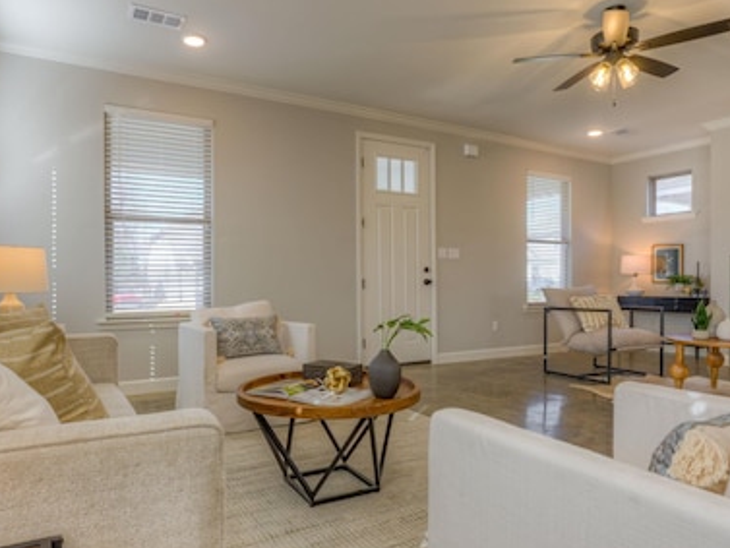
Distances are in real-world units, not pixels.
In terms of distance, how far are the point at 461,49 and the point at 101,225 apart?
3.07 meters

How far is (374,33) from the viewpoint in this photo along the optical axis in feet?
11.8

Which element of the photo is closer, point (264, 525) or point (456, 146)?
point (264, 525)

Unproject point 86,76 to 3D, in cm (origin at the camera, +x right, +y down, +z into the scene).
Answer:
(-217, -153, 392)

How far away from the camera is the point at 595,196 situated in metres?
7.13

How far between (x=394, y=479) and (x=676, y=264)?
18.3 feet

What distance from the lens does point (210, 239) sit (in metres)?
4.39

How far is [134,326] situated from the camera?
4.05m

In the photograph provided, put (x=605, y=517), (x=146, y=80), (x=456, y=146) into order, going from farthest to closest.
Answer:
(x=456, y=146) > (x=146, y=80) > (x=605, y=517)

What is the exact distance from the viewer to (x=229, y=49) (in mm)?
3814

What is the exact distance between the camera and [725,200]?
18.3ft

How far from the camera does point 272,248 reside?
4670 mm

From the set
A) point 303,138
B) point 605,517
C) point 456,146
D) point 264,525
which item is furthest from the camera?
point 456,146

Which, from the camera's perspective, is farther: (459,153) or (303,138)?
(459,153)

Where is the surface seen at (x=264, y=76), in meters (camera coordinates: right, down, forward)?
(-0.87, -1.67, 4.33)

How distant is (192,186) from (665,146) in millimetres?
5758

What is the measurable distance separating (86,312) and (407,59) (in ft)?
10.5

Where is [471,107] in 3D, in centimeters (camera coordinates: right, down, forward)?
(106, -167, 519)

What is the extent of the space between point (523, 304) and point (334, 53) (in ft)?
12.9

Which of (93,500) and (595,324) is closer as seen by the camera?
(93,500)

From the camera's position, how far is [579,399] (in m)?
4.01

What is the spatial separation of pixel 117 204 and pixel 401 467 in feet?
9.96

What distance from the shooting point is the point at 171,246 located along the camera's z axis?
4240 mm
